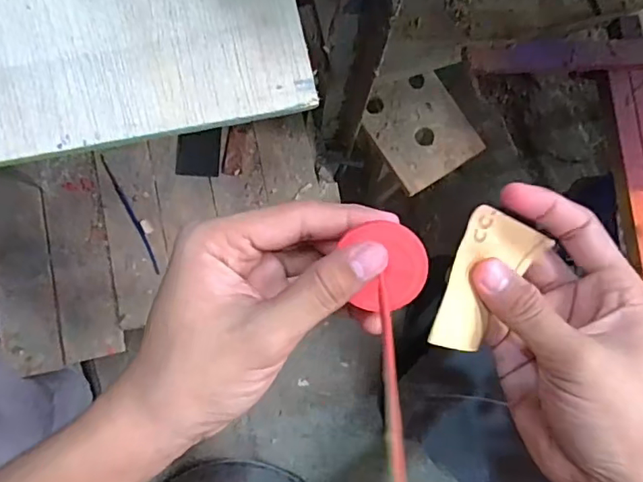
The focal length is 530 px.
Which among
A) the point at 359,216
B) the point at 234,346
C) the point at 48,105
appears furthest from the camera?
the point at 359,216

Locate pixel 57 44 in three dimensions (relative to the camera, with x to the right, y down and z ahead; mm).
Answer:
(-87, -65, 175)

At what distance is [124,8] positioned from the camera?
17.8cm

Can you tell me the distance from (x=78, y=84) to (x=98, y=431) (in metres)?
0.128

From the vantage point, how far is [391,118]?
0.518 meters

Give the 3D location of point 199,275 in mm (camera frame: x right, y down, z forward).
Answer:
(-48, 14, 209)

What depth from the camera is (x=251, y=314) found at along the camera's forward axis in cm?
20.4

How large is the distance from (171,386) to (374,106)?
39.3 centimetres

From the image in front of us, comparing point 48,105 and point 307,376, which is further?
point 307,376

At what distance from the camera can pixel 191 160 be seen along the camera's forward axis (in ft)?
1.682

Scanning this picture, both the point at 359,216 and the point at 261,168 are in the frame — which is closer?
the point at 359,216

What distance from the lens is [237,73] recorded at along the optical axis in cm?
17.7

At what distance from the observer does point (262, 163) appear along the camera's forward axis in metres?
0.523

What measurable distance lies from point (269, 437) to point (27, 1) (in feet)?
2.258

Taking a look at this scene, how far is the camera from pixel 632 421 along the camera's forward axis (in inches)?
8.19

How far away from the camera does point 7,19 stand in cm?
17.6

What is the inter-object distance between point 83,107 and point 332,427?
2.225ft

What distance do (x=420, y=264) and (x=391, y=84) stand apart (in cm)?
34.8

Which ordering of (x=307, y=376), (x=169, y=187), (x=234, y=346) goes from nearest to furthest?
(x=234, y=346)
(x=169, y=187)
(x=307, y=376)

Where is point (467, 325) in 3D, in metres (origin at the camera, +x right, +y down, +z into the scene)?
(0.064, 0.037, 0.235)

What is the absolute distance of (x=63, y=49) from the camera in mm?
175

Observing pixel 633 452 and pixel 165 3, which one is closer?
pixel 165 3
